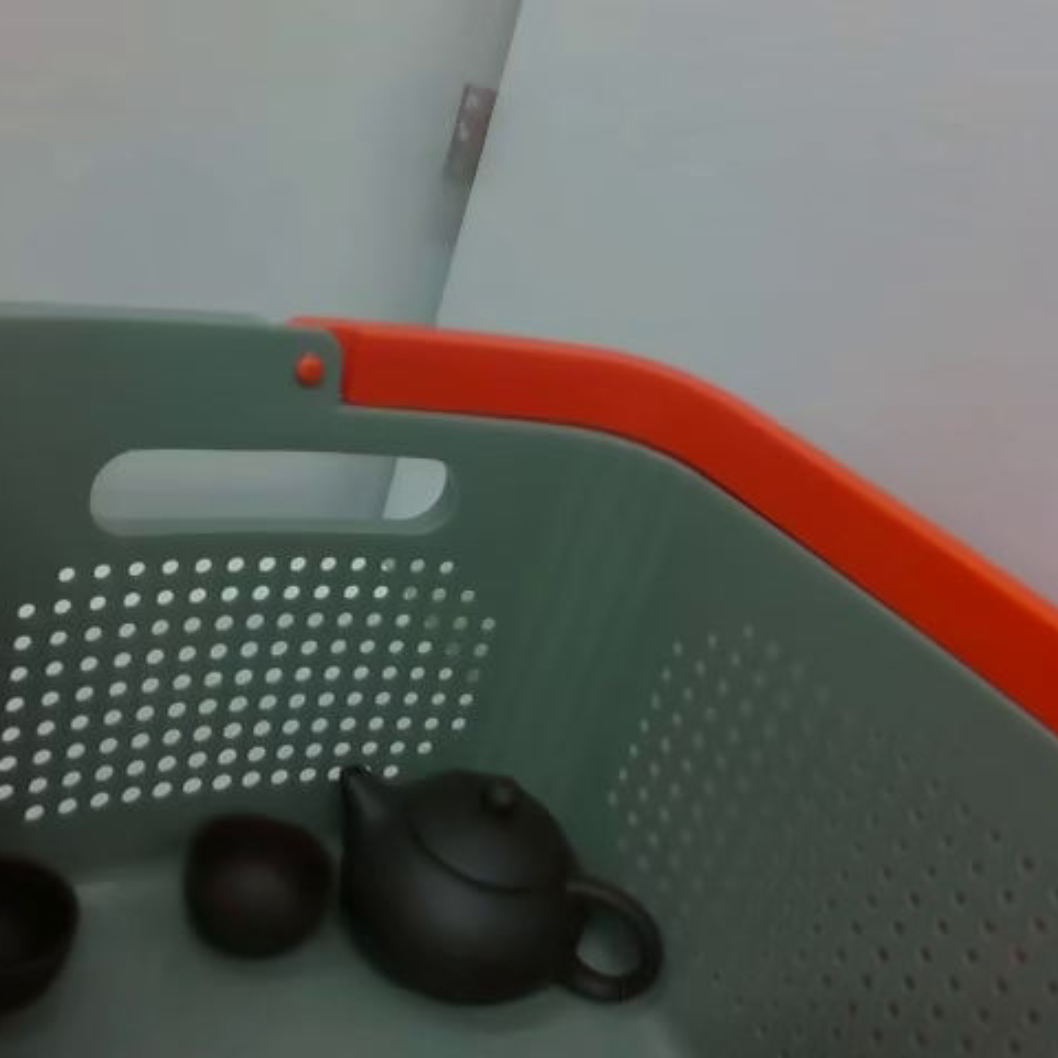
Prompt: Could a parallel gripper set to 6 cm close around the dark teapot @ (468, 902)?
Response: no

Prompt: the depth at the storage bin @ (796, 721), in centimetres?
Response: 37.7 cm

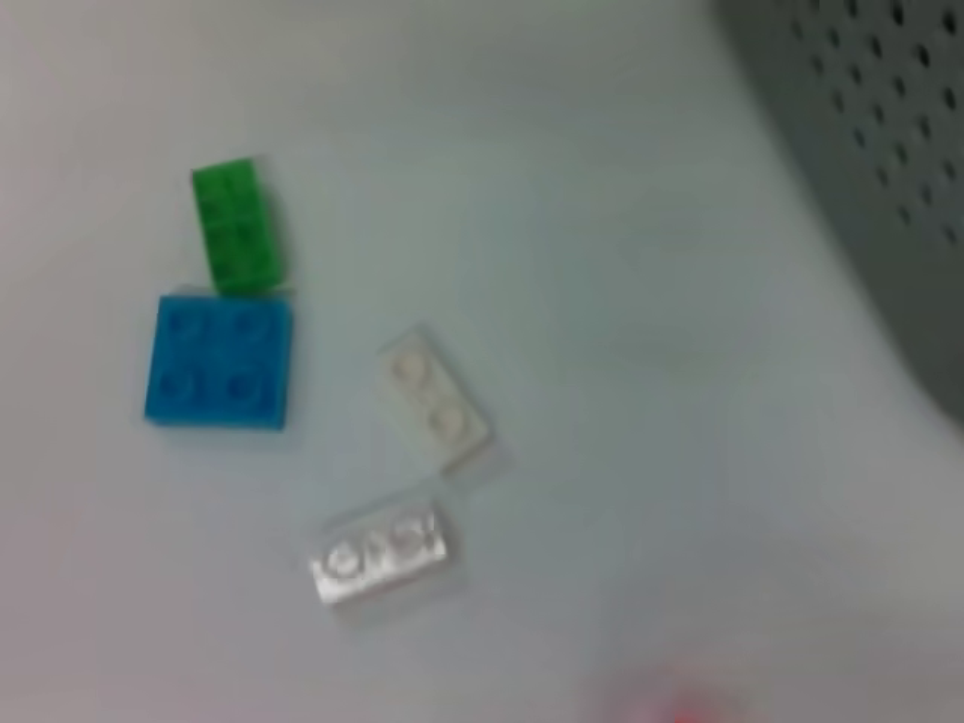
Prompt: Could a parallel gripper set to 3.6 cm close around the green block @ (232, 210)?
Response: yes

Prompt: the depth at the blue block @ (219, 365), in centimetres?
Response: 21.9 cm

